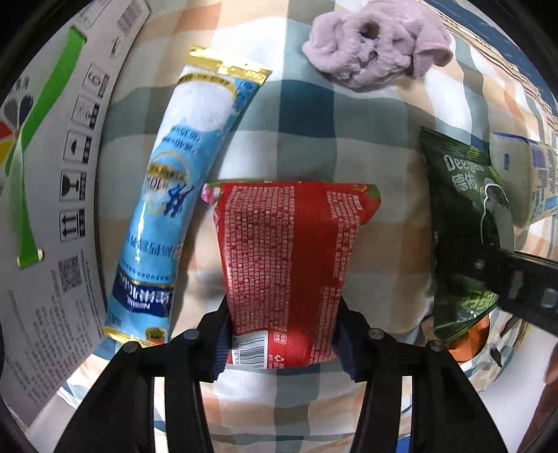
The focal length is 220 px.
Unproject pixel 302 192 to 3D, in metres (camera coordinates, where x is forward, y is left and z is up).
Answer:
(0.086, -0.009, 0.018)

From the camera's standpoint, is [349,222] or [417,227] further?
[417,227]

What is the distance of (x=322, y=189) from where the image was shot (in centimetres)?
8.8

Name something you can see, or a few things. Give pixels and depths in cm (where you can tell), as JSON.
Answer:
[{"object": "checked blanket", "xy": [307, 115], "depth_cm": 9.8}, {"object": "cardboard box", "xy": [45, 194]}]

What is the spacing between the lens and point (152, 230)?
0.278 ft

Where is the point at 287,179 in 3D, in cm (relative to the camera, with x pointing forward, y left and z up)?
(10.3, -0.3, 2.8)

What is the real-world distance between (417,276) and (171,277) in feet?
0.479

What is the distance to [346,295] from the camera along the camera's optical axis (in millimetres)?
116

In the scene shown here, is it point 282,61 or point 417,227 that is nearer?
point 282,61

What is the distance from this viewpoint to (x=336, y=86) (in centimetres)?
9.5

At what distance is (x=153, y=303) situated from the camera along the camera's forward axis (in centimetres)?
9.1

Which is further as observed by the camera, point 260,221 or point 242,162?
point 242,162

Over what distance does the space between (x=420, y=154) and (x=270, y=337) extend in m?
0.134

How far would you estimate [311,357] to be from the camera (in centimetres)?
9.4

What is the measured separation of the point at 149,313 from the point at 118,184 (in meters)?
0.075

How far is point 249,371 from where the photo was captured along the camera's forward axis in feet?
0.405

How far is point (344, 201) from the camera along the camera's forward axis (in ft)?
0.277

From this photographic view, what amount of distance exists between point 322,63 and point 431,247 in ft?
0.419
